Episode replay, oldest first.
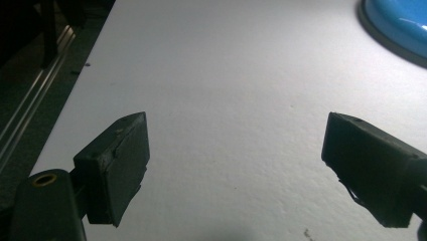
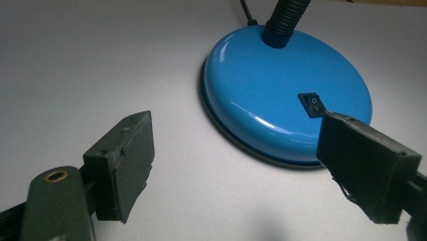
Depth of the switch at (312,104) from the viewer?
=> About 0.154 m.
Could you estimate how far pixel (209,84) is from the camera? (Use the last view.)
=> It's 0.161 m away.
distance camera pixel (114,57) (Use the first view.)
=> 0.173 m.
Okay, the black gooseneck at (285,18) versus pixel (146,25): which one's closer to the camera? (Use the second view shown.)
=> Closer: the black gooseneck at (285,18)
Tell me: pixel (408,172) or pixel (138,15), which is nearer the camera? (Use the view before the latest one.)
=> Pixel (408,172) is nearer the lens.
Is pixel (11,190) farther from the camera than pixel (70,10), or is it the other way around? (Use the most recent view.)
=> Pixel (70,10) is further away.
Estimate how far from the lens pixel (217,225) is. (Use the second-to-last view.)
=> I'd estimate 0.110 m.
